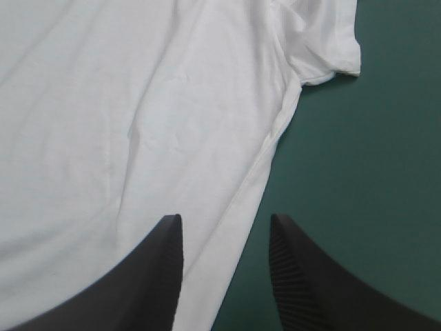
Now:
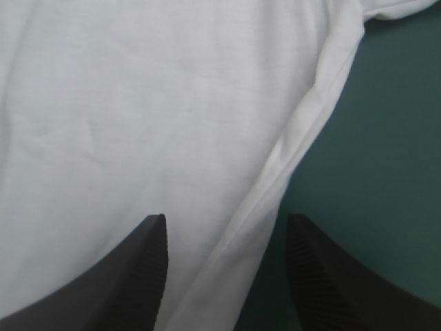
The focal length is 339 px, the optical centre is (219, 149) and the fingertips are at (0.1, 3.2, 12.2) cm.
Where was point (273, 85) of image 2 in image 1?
[263, 113]
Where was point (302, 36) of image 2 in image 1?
[274, 92]
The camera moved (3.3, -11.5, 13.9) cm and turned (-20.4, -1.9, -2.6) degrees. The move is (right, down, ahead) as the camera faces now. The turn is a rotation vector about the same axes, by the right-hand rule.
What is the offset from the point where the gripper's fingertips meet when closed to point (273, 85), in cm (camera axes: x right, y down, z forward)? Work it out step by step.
Same point in image 1: (263, 113)
Lens distortion: small
Without the rotation = (263, 113) rotated by (20.4, 1.9, 2.6) degrees = (285, -18)
Parallax in y = -18 - 85 = -103 px
Pixels from centre = -18 - 149 = -167 px
Depth = (focal length * move down - pixels from centre * move ahead) / parallax = (339 * (-11.5) - (-167) * 13.9) / (-103) = (-3898.5 - (-2321.3)) / (-103) = -1577.2 / (-103) = 15.3 cm
Right of the camera = (x - centre x) * depth / focal length = (273 - 219) * 15.3 / 339 = 2.4 cm
Down from the camera = (y - centre y) * depth / focal length = (85 - 149) * 15.3 / 339 = -2.9 cm
From the fingertips = (right, down, depth) - fingertips = (2.4, -2.9, 15.3) - (0.1, 3.2, 12.2) = (2.3, -6.1, 3.1) cm
Would closing now pinch that exact spot? no
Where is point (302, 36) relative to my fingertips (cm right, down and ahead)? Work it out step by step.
Same point in image 1: (274, 92)
Lens distortion: small
Without the rotation = (274, 92) rotated by (20.4, 1.9, 2.6) degrees = (300, -44)
Parallax in y = -44 - 36 = -80 px
Pixels from centre = -44 - 149 = -193 px
Depth = (focal length * move down - pixels from centre * move ahead) / parallax = (339 * (-11.5) - (-193) * 13.9) / (-80) = (-3898.5 - (-2682.7)) / (-80) = -1215.8 / (-80) = 15.2 cm
Right of the camera = (x - centre x) * depth / focal length = (302 - 219) * 15.2 / 339 = 3.7 cm
Down from the camera = (y - centre y) * depth / focal length = (36 - 149) * 15.2 / 339 = -5.1 cm
From the fingertips = (right, down, depth) - fingertips = (3.7, -5.1, 15.2) - (0.1, 3.2, 12.2) = (3.6, -8.3, 3.0) cm
Would closing now pinch that exact spot? no
